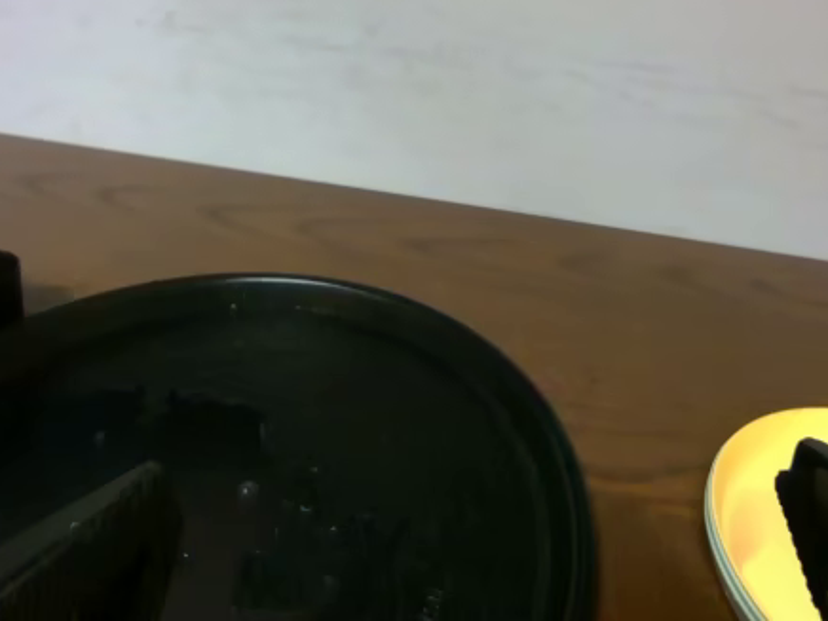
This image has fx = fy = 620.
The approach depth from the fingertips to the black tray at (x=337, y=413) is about 22 cm.
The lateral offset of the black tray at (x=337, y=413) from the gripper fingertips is 7 cm to the left.
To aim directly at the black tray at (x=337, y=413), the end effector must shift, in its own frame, down.
